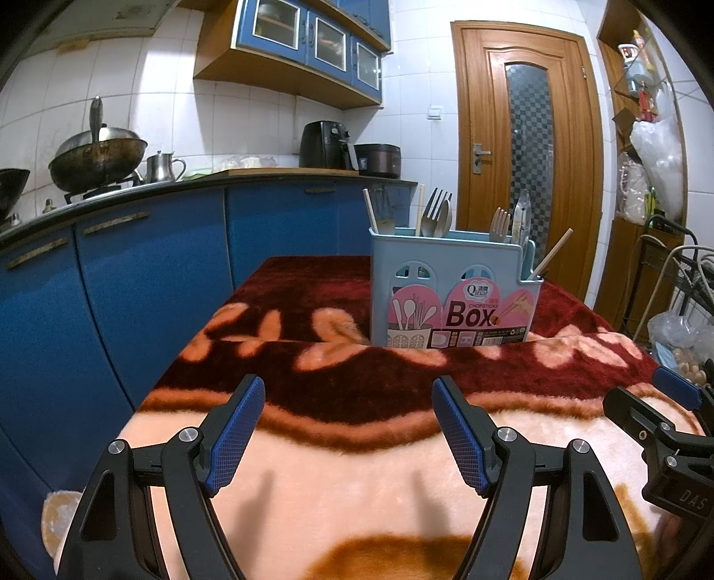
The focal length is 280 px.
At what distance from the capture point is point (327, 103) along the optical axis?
1377 mm

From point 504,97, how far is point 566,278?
1.080 meters

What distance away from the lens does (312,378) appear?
0.218m

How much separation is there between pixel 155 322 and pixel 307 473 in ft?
1.848

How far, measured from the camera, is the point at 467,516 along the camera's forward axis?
105 mm

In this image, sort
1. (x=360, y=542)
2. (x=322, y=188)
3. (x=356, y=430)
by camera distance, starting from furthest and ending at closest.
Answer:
(x=322, y=188)
(x=356, y=430)
(x=360, y=542)

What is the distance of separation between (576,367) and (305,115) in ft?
5.509

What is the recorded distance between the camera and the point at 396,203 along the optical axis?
1.409 metres

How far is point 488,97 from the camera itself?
42.09 inches

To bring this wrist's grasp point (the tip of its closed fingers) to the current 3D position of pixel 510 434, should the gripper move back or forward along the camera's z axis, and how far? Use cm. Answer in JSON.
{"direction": "back", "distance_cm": 6.2}

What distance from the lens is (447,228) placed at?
0.259 meters

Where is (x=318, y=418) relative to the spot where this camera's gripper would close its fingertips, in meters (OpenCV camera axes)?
(-0.022, 0.043, 0.049)

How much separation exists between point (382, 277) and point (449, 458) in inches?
6.32

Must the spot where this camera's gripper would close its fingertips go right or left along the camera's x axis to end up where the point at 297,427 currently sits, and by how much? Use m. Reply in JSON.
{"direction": "left", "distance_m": 0.036}

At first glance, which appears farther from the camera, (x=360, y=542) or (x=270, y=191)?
(x=270, y=191)

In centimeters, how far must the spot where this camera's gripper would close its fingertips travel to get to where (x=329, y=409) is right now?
7.0

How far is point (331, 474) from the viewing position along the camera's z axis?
138 mm

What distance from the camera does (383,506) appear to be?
11.8cm

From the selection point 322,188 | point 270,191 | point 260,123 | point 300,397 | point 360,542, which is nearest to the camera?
point 360,542

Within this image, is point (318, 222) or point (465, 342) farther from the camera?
point (318, 222)

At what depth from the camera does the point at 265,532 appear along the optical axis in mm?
100

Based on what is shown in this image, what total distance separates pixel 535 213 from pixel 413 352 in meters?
1.457

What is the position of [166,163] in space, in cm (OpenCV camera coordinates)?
(-65.6, -50.5, 72.4)

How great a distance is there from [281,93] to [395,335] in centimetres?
150.1

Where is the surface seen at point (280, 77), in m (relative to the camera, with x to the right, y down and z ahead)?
(-0.326, -1.053, 0.922)

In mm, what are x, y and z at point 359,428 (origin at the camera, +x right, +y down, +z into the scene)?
(6, 82, 172)
